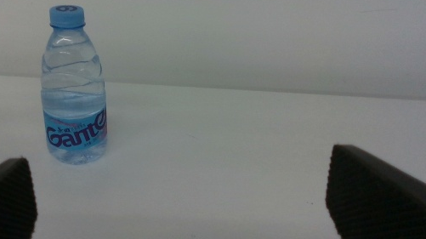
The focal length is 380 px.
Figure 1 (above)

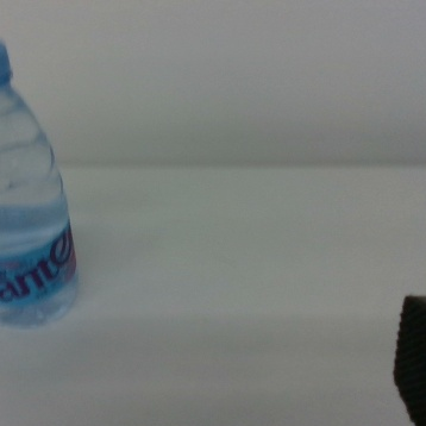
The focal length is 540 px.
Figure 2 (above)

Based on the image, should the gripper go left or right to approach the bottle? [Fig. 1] left
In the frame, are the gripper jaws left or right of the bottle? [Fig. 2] right
